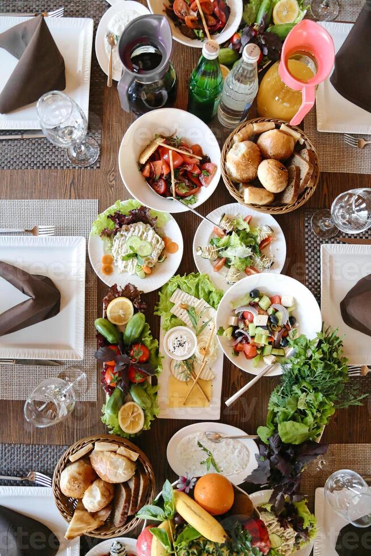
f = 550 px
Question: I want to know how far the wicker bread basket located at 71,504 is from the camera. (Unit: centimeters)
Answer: It's roughly 113.8 centimeters from the lens.

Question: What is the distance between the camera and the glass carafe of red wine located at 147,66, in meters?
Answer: 1.115 meters or so.

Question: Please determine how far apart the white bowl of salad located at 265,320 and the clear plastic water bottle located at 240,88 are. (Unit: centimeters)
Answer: About 48.1 centimeters apart.

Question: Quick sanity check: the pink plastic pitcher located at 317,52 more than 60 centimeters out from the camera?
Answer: Yes.

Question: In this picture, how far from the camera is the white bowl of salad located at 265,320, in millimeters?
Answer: I'd say 1176 millimeters.

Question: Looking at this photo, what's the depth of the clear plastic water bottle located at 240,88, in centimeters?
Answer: About 111.0 centimeters.

